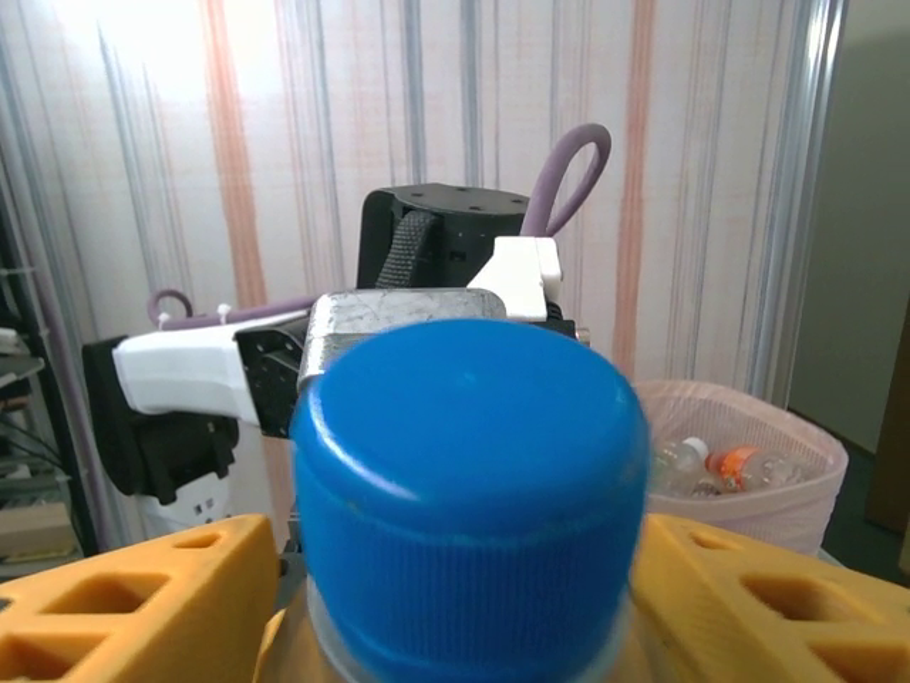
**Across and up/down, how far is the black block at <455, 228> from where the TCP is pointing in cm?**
left: 0.1 / up: 1.9

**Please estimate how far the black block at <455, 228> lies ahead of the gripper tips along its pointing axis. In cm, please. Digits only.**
12.3

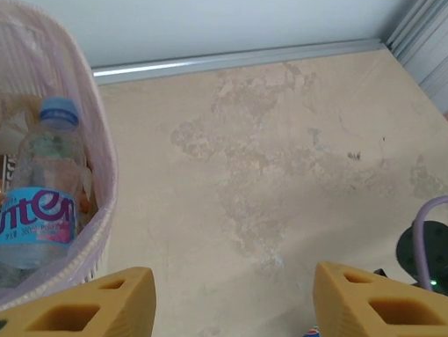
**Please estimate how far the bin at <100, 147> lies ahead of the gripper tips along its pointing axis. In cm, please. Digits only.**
14.6

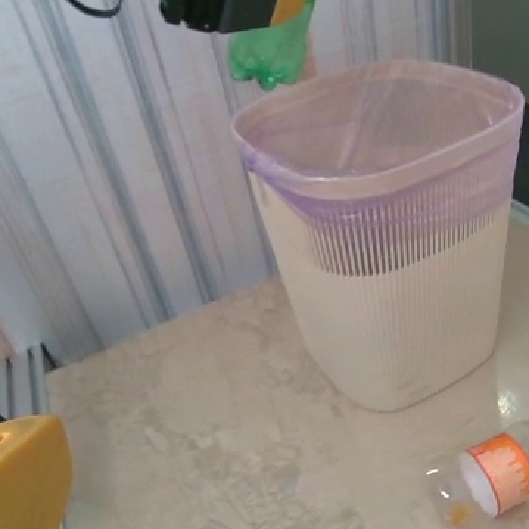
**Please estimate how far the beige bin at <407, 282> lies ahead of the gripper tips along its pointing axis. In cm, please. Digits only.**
38.1

